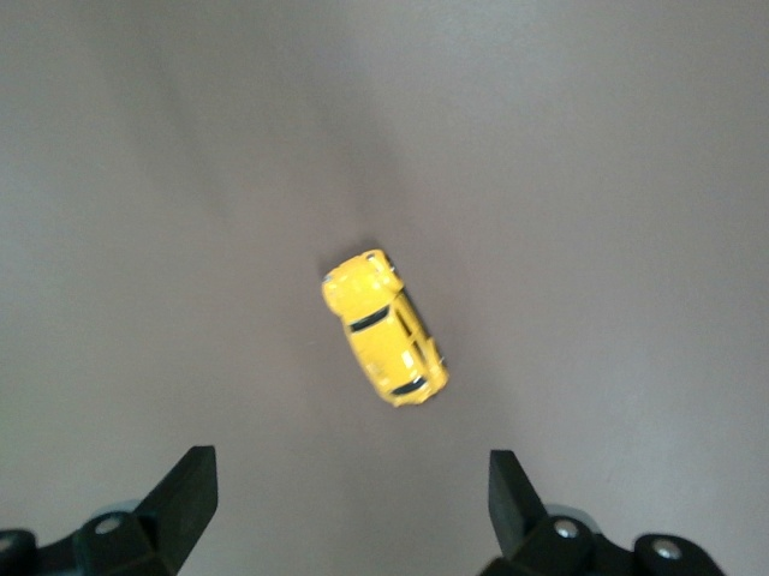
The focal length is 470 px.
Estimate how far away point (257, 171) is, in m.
0.301
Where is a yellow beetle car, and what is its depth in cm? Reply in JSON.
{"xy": [399, 357], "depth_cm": 27.7}
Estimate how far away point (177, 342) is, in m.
0.335
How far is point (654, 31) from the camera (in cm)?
25.4
